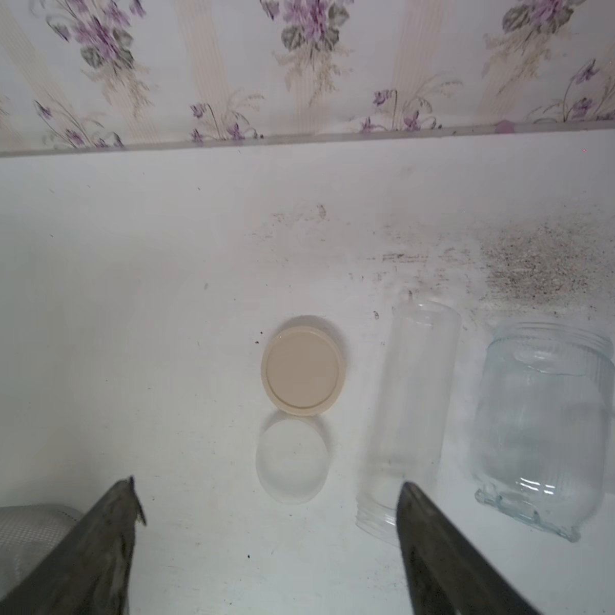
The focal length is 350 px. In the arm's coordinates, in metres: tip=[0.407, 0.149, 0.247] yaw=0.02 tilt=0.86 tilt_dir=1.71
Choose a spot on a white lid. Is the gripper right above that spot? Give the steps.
White lid: pixel (292, 460)
Spot straight below the gripper: (303, 472)
Error right in the image ≈ -0.009 m
Error up in the image ≈ 0.009 m
Image right, in the arm's axes = (cos(yaw), sin(yaw)) = (cos(0.02), sin(0.02)) = (1.000, 0.020)
Image up, in the arm's axes = (-sin(yaw), cos(yaw)) = (-0.020, 1.000)
Move = error right × image right + error up × image up = -0.009 × (1.000, 0.020) + 0.009 × (-0.020, 1.000) = (-0.009, 0.009) m
Goal = tip + move = (0.407, 0.149) + (-0.009, 0.009) = (0.398, 0.158) m
Distance to move = √((-0.009)² + 0.009²) = 0.013 m
Lined up (within 0.02 m)? 0.013 < 0.02, so yes
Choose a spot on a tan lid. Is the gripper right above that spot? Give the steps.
Tan lid: pixel (303, 370)
Spot straight below the gripper: (303, 472)
Error right in the image ≈ 0.004 m
Error up in the image ≈ 0.085 m
Image right, in the arm's axes = (cos(yaw), sin(yaw)) = (cos(0.02), sin(0.02)) = (1.000, 0.020)
Image up, in the arm's axes = (-sin(yaw), cos(yaw)) = (-0.020, 1.000)
Move = error right × image right + error up × image up = 0.004 × (1.000, 0.020) + 0.085 × (-0.020, 1.000) = (0.002, 0.085) m
Goal = tip + move = (0.407, 0.149) + (0.002, 0.085) = (0.409, 0.234) m
Distance to move = √(0.002² + 0.085²) = 0.085 m
Lined up (within 0.02 m)? 0.085 ≥ 0.02, so no
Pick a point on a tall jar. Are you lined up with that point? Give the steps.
Tall jar: pixel (415, 415)
Spot straight below the gripper: (303, 472)
Error right in the image ≈ 0.105 m
Error up in the image ≈ 0.045 m
Image right, in the arm's axes = (cos(yaw), sin(yaw)) = (cos(0.02), sin(0.02)) = (1.000, 0.020)
Image up, in the arm's axes = (-sin(yaw), cos(yaw)) = (-0.020, 1.000)
Move = error right × image right + error up × image up = 0.105 × (1.000, 0.020) + 0.045 × (-0.020, 1.000) = (0.104, 0.047) m
Goal = tip + move = (0.407, 0.149) + (0.104, 0.047) = (0.511, 0.196) m
Distance to move = √(0.104² + 0.047²) = 0.114 m
Lined up (within 0.02 m)? 0.114 ≥ 0.02, so no
